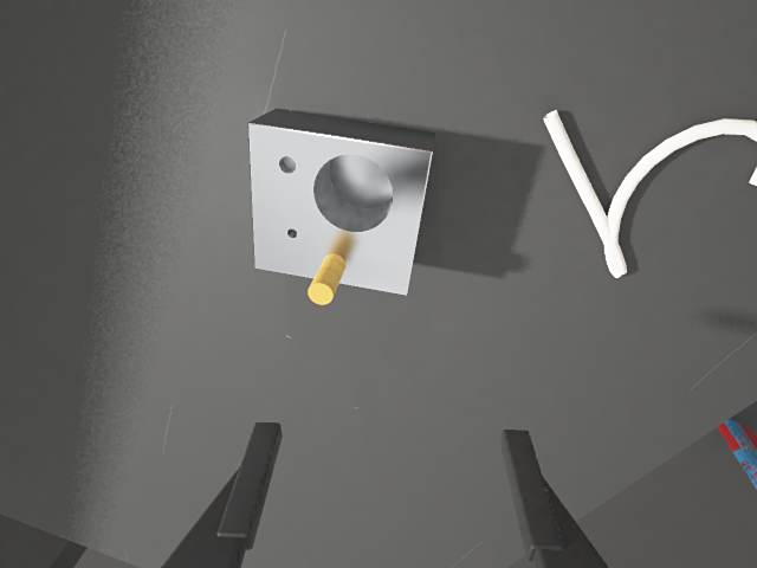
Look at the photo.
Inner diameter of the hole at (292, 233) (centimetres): 0.5 cm
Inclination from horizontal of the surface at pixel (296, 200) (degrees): 0°
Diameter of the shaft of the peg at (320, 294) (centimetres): 1.1 cm
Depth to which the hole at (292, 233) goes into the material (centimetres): 0.5 cm
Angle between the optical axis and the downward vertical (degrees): 33°
